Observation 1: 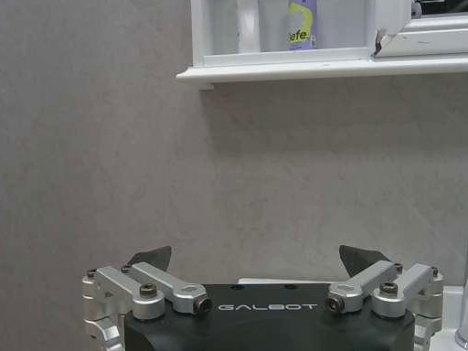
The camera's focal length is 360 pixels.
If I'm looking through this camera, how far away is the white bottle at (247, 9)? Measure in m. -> Approximately 0.550 meters
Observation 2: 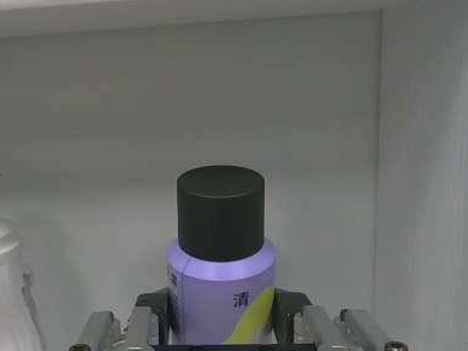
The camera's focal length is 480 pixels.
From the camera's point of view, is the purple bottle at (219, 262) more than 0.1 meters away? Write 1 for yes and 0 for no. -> 1
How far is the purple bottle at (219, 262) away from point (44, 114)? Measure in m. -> Approximately 0.126 meters
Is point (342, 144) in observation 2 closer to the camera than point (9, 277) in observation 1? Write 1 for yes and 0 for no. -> 1
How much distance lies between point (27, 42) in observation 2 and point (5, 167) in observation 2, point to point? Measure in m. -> Approximately 0.065 meters
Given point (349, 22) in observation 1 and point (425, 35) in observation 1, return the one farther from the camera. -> Point (349, 22) in observation 1
